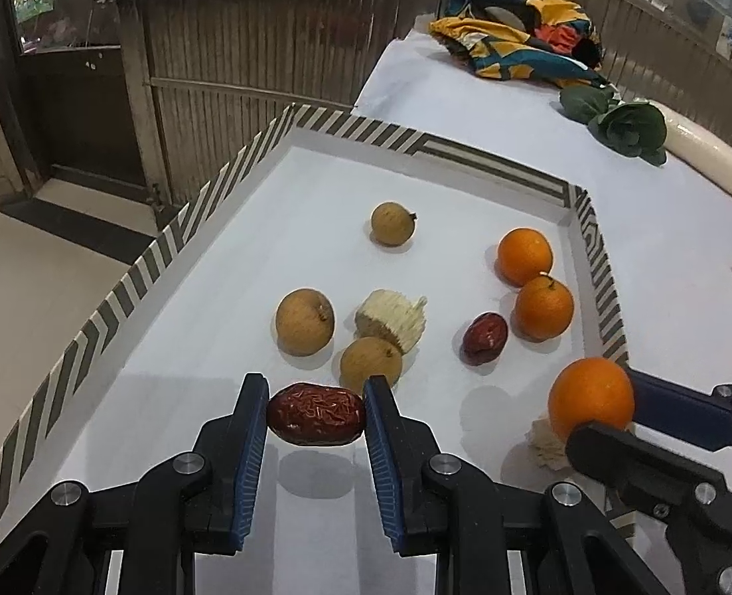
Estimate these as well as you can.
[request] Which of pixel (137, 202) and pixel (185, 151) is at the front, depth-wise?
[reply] That would be pixel (185, 151).
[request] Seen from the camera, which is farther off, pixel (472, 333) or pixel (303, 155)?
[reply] Pixel (303, 155) is further.
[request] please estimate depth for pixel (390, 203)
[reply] That's 225 mm.
